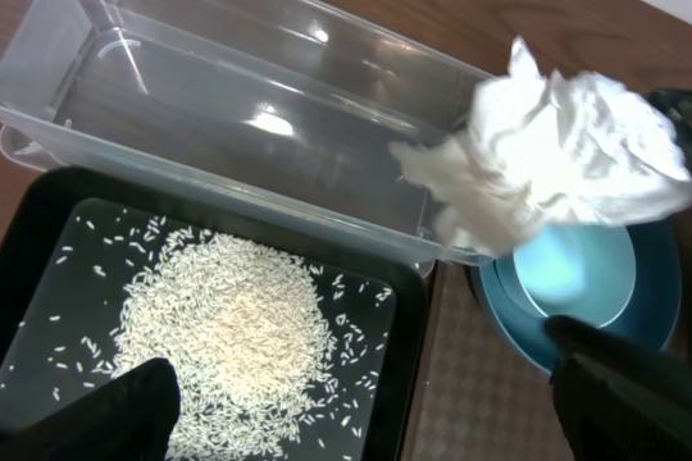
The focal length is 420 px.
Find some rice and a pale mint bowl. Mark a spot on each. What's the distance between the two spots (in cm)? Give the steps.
Rice: pixel (222, 314), depth ≈ 29.9 cm
Pale mint bowl: pixel (567, 274), depth ≈ 38.4 cm
Gap in the image plane ≈ 29.1 cm
Depth gap = 38.4 - 29.9 = 8.5 cm
Total distance = sqrt(gap in the image plane^2 + depth gap^2) = sqrt(29.1^2 + 8.5^2) = 30.3 cm
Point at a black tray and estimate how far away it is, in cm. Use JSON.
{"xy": [33, 288], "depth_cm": 27.3}
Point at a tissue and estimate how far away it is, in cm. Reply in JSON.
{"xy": [563, 155], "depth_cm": 17.2}
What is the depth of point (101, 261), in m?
0.287
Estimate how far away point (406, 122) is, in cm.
36.5
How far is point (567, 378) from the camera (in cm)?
9.1
